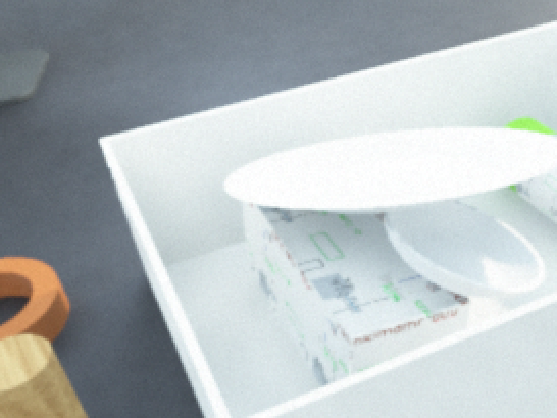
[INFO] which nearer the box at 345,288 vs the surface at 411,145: the box at 345,288
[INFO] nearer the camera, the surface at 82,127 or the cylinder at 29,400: the cylinder at 29,400
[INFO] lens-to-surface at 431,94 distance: 588 mm
